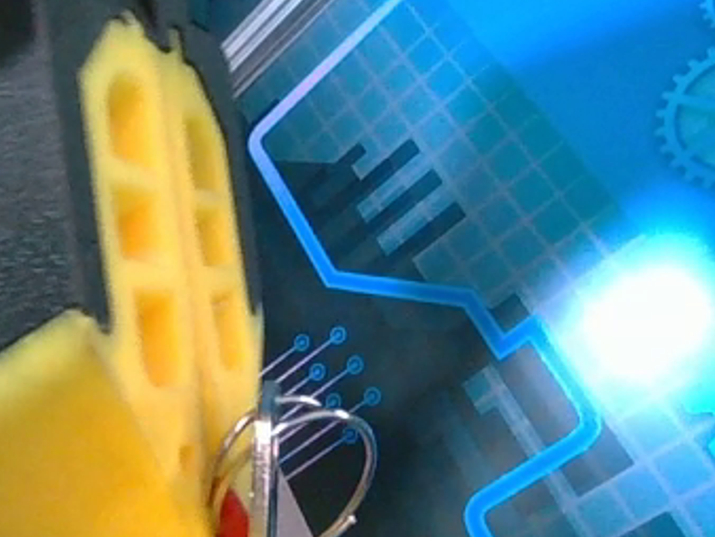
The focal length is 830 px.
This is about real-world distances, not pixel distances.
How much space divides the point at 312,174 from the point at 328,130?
0.051m

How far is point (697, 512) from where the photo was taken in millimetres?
652

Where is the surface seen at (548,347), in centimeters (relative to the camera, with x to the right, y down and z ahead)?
(16.2, 6.9, 73.6)

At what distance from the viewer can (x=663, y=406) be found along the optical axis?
68.1 centimetres

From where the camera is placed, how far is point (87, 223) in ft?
0.245

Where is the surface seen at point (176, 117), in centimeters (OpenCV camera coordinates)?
(-2.2, -1.9, 10.1)

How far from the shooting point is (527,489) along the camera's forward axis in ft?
2.344

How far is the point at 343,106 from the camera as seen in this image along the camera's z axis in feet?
2.944

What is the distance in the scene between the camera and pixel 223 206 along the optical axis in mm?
113

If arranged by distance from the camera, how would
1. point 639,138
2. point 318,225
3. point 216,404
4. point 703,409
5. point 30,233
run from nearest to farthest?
point 30,233 → point 216,404 → point 703,409 → point 639,138 → point 318,225

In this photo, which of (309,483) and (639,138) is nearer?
(639,138)

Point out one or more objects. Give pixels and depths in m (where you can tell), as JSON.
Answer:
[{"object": "flat grey metal blade", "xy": [261, 504], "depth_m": 0.085}, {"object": "thin wire ring", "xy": [335, 468]}]

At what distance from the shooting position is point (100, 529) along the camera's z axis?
0.085 m

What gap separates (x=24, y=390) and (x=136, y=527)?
0.022 meters

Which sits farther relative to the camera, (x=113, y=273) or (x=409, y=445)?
(x=409, y=445)

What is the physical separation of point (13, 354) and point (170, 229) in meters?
0.027

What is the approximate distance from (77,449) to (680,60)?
0.746 metres

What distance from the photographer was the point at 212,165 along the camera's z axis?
0.114 m
